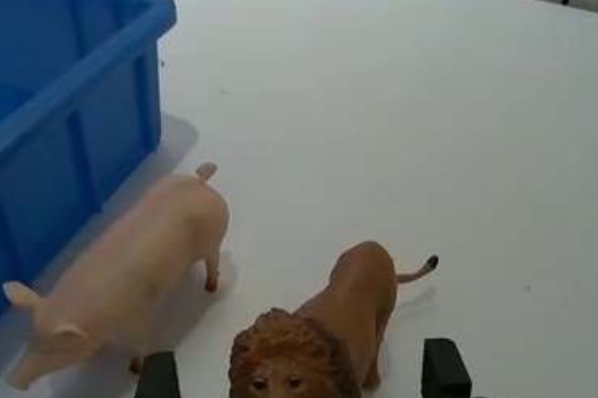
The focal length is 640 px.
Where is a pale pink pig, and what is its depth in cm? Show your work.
Pixel: (132, 276)
Opposite edges: (18, 361), (228, 221)
Span in the image = √((228 - 18)² + (361 - 221)²) = 252 px
True span ≈ 8.4 cm
Distance from the camera = focal length · true span / span in the image = 640 · 8.4 / 252 = 21.3 cm
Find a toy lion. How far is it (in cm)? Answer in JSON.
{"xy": [326, 339], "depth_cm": 17.1}
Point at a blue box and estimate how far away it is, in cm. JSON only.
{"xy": [116, 113], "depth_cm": 26.7}
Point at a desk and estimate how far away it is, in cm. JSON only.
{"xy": [495, 91], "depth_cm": 37.6}
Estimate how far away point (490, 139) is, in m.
0.341
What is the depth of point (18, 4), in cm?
30.1
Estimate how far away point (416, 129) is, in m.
0.343
